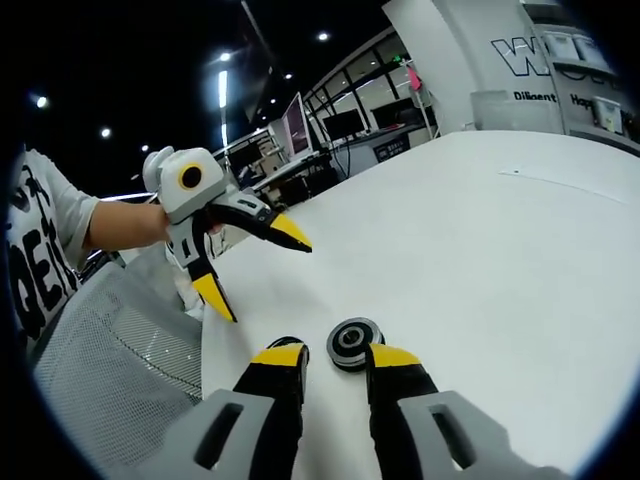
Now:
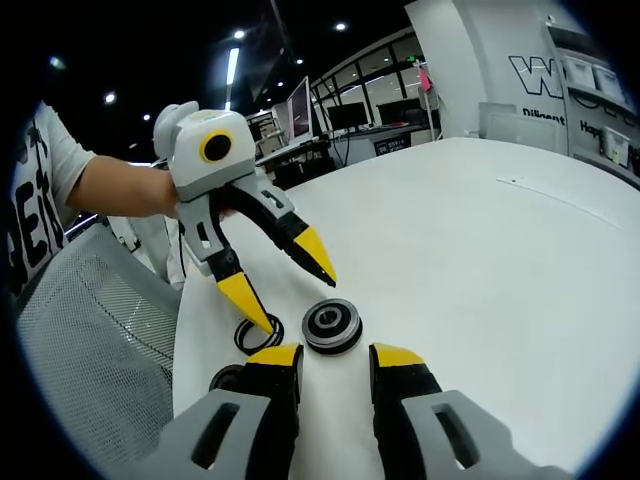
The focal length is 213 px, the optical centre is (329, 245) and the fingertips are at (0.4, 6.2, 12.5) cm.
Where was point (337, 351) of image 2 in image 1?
[361, 368]
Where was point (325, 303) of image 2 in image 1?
[347, 323]
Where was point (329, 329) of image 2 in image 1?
[353, 348]
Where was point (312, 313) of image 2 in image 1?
[335, 334]
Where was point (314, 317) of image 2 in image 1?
[338, 338]
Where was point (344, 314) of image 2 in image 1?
[366, 333]
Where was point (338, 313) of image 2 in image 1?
[360, 332]
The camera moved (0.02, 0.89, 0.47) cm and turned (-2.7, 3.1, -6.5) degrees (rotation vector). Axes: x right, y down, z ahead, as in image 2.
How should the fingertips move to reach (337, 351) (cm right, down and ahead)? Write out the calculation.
In image 1: (361, 368)
Lens distortion: too large to triangulate
Depth: about 13.3 cm
Right of the camera: about 0.5 cm
Down from the camera: about 7.3 cm
From the fingertips = (right, down, depth) - fingertips = (0.5, 7.3, 13.3) - (0.4, 6.2, 12.5) = (0.1, 1.1, 0.8) cm
Would the fingertips close on that exact spot? maybe
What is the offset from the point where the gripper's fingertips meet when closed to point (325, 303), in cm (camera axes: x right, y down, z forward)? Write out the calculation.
In image 1: (347, 323)
Lens distortion: small
With the camera's turn undone = (347, 323) rotated by (2.7, -3.1, 6.5) degrees = (327, 313)
Shift in y = 313 - 303 = 10 px
Pixels from centre = 313 - 245 = 68 px
Depth = (focal length * move down - pixels from centre * move ahead) / shift = (213 * 0.89 - 68 * 0.47) / 10 = (189.57 - 31.96) / 10 = 157.61 / 10 = 15.8 cm
Right of the camera = (x - centre x) * depth / focal length = (325 - 329) * 15.8 / 213 = -0.3 cm
Down from the camera = (y - centre y) * depth / focal length = (303 - 245) * 15.8 / 213 = 4.3 cm
From the fingertips = (right, down, depth) - fingertips = (-0.3, 4.3, 15.8) - (0.4, 6.2, 12.5) = (-0.7, -1.9, 3.3) cm
Would the fingertips close on that exact spot? no
